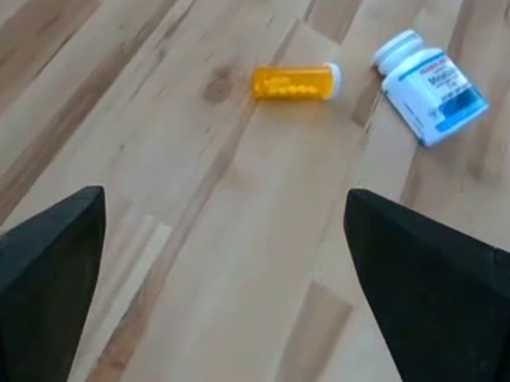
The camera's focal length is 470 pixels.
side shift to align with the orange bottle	Right by 6.5 centimetres
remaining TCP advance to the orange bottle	23.8 centimetres
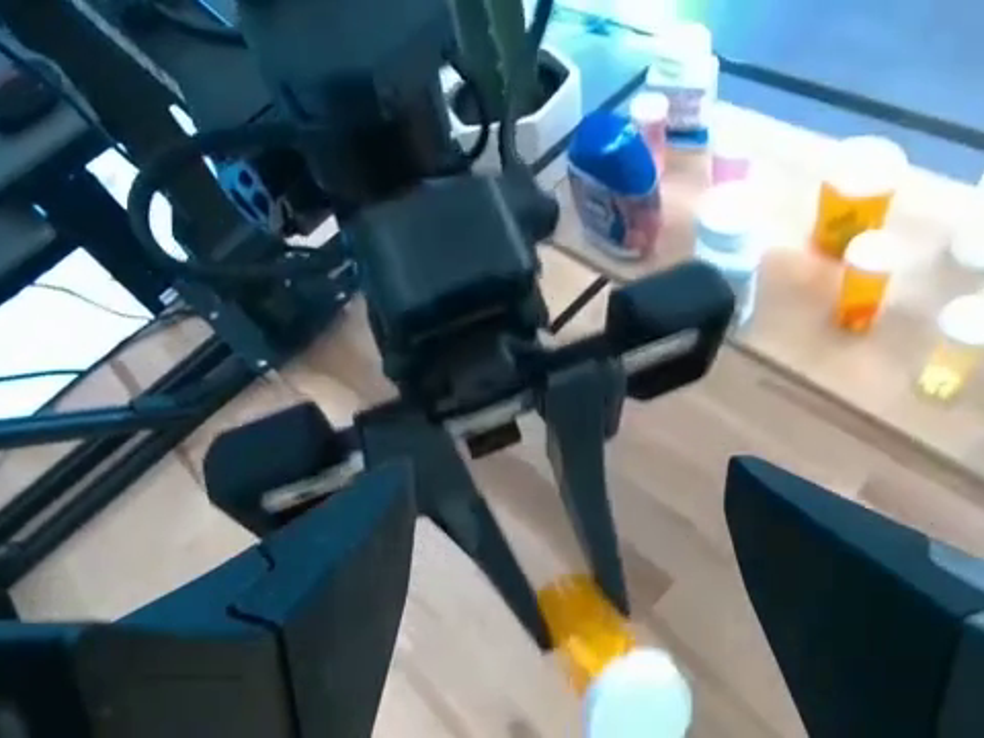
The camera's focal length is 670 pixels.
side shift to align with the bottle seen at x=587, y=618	Right by 0.9 centimetres
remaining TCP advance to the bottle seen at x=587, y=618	5.3 centimetres
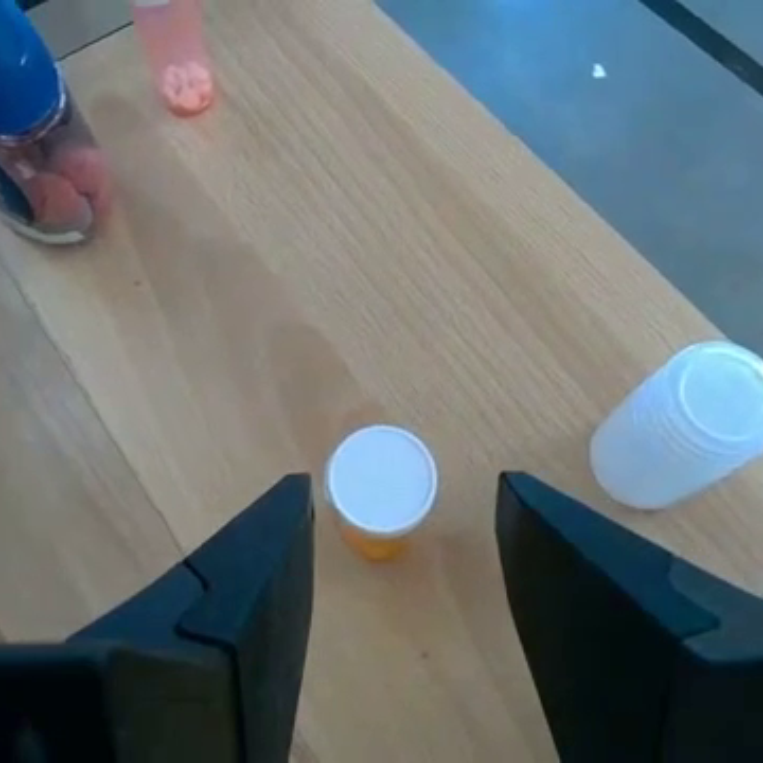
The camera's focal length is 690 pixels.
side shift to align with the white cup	Right by 7.5 centimetres
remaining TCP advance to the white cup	6.2 centimetres
